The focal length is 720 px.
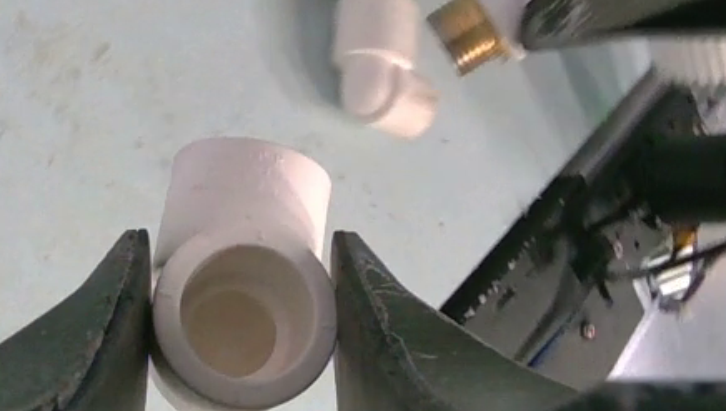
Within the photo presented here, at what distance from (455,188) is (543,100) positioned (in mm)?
107

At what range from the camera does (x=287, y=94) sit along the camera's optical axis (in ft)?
1.055

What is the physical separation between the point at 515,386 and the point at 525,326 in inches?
14.71

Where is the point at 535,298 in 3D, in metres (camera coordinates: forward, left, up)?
(0.446, -0.099, -0.054)

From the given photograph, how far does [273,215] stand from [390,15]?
0.196 metres

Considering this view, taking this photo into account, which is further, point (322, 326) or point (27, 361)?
point (322, 326)

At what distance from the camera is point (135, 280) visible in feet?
0.361

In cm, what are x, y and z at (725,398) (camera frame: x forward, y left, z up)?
(3.7, -1.7, -0.9)

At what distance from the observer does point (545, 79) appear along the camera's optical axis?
1.552 ft

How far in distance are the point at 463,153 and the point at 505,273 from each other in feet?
0.244

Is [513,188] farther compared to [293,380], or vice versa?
[513,188]

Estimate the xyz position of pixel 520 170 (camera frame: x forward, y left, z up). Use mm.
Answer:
(449, -93, 22)

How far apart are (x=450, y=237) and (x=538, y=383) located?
0.323 m

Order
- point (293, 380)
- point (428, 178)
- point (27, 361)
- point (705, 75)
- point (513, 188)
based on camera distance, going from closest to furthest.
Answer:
point (27, 361) < point (293, 380) < point (705, 75) < point (428, 178) < point (513, 188)

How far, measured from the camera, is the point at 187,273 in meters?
0.126

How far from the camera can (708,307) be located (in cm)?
62.3

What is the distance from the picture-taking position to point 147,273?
11.6 cm

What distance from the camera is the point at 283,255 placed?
0.133 metres

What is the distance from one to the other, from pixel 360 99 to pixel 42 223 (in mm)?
149

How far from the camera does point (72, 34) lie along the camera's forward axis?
0.819 ft

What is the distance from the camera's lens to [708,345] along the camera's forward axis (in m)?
0.620

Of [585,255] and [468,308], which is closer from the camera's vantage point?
[468,308]

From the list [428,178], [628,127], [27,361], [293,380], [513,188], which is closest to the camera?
[27,361]
